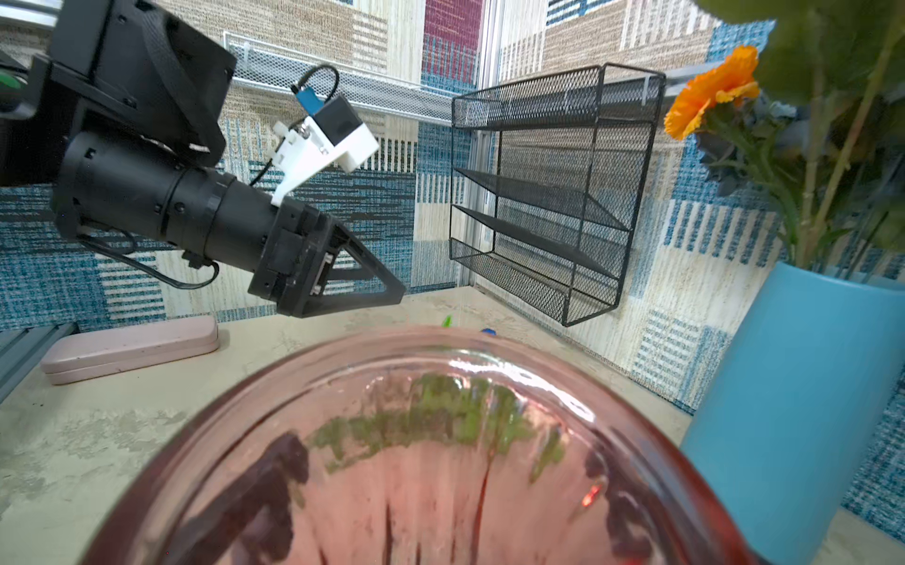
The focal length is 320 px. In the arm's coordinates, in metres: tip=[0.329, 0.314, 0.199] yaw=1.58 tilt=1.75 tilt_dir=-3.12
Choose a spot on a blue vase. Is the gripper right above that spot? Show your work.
Blue vase: pixel (799, 393)
Where the gripper would land: below the picture
Gap right in the picture ≈ 0.252 m
Gap up in the picture ≈ 0.110 m
Picture right, in the arm's axes = (cos(yaw), sin(yaw)) = (cos(1.58), sin(1.58)) = (-0.009, 1.000)
Picture up, in the arm's axes = (-sin(yaw), cos(yaw)) = (-1.000, -0.009)
Move = gap right × picture right + gap up × picture up = 0.252 × (-0.009, 1.000) + 0.110 × (-1.000, -0.009) = (-0.112, 0.251) m
Target = tip + move = (0.329, 0.314) + (-0.112, 0.251) = (0.217, 0.565) m
Distance to move = √((-0.112)² + 0.251²) = 0.275 m
Lined up (within 0.02 m)? 0.275 ≥ 0.02, so no
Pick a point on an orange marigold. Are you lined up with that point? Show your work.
Orange marigold: pixel (727, 83)
Where the gripper would land: below the picture
Gap right in the picture ≈ 0.207 m
Gap up in the picture ≈ 0.196 m
Picture right, in the arm's axes = (cos(yaw), sin(yaw)) = (cos(1.58), sin(1.58)) = (-0.009, 1.000)
Picture up, in the arm's axes = (-sin(yaw), cos(yaw)) = (-1.000, -0.009)
Move = gap right × picture right + gap up × picture up = 0.207 × (-0.009, 1.000) + 0.196 × (-1.000, -0.009) = (-0.198, 0.205) m
Target = tip + move = (0.329, 0.314) + (-0.198, 0.205) = (0.131, 0.519) m
Distance to move = √((-0.198)² + 0.205²) = 0.285 m
Lined up (within 0.02 m)? 0.285 ≥ 0.02, so no
